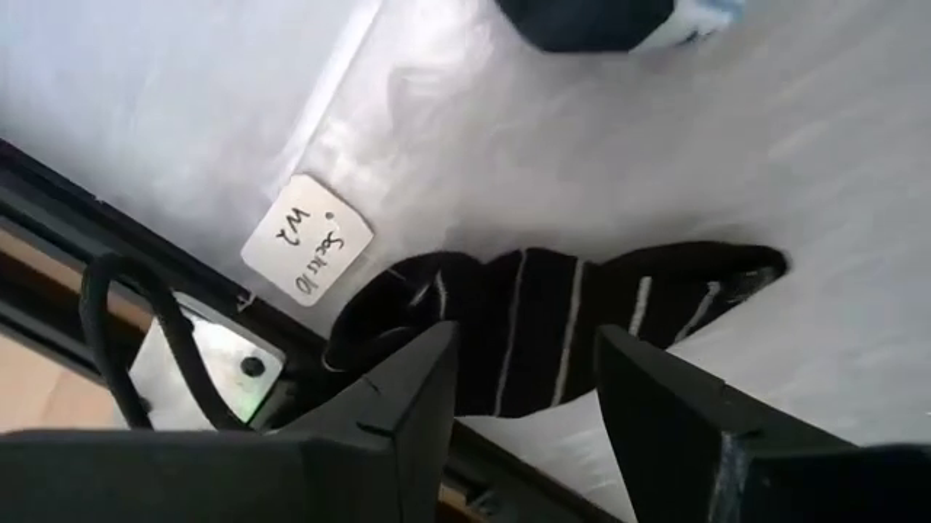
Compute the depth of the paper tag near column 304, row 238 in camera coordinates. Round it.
It's 18 centimetres away.
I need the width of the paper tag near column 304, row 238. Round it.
My estimate is 3 centimetres.
